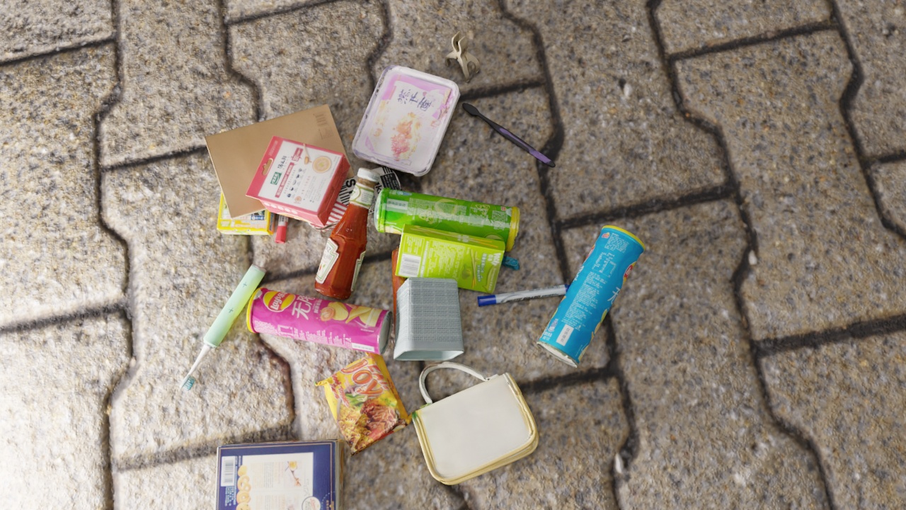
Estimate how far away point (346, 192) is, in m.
1.021
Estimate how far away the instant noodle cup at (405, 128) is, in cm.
107.3
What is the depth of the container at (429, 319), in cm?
96.9
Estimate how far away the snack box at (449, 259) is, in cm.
99.1
